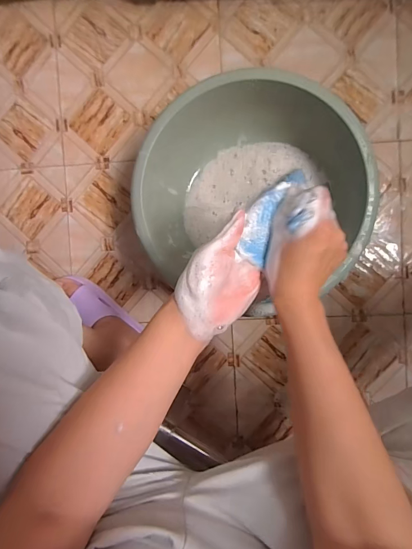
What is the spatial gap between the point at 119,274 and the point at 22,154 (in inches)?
11.35

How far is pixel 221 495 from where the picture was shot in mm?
340

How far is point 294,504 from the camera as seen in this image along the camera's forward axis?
32.2 cm

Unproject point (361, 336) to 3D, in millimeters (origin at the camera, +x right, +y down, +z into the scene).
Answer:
(274, 108, 588)

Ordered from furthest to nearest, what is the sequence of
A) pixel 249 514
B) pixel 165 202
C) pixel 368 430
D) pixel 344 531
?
pixel 165 202 > pixel 249 514 > pixel 368 430 > pixel 344 531

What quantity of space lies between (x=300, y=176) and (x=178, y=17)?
354 mm

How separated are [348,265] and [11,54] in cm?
69.8

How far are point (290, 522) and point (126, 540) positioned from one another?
0.15 m

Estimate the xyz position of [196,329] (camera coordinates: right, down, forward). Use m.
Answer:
(-0.010, 0.054, 0.326)

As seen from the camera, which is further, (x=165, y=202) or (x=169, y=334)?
(x=165, y=202)

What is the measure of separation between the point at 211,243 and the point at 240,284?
58mm

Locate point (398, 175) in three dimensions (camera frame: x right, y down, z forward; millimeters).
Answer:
(332, -171, 577)

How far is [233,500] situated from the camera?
1.102 feet

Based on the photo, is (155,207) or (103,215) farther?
(103,215)

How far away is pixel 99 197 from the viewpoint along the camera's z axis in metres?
0.62

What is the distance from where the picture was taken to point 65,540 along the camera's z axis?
0.26 meters

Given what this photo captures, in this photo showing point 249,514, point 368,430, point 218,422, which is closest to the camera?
point 368,430

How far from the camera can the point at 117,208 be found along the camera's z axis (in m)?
0.62

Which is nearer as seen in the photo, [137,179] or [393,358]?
[137,179]

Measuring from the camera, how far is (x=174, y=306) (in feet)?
1.07

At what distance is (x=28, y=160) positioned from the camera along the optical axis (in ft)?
2.05

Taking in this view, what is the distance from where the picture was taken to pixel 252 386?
607mm

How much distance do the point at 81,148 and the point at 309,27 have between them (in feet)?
1.47
